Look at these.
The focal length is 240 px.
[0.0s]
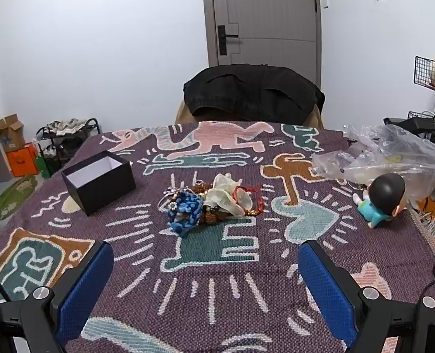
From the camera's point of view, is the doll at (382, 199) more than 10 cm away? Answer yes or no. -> yes
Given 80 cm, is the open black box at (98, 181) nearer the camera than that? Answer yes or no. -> yes
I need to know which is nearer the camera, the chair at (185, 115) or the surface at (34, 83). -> the chair at (185, 115)
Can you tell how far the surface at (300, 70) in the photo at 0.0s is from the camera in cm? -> about 169.6 cm
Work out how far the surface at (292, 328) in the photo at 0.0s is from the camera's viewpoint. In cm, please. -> about 20.8 cm
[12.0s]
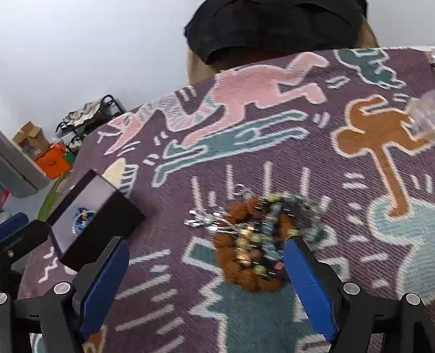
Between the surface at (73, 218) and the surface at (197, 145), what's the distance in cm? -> about 22.4 cm
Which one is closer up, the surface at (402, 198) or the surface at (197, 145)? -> the surface at (402, 198)
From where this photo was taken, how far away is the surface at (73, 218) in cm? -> about 31.7 cm
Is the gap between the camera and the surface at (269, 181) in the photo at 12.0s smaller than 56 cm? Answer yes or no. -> yes
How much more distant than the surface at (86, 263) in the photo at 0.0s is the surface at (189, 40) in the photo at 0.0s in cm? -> about 151.5 cm
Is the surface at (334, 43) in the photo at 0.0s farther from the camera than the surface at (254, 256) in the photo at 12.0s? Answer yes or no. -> yes
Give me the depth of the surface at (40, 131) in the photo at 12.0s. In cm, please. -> about 197.3 cm
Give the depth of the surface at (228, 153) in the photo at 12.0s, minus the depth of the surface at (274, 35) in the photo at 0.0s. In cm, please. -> -123.3 cm
